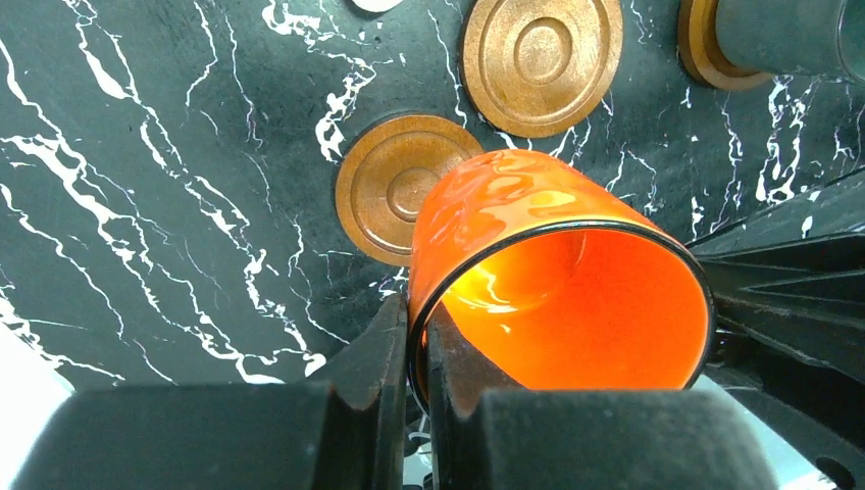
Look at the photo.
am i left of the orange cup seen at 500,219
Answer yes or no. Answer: Yes
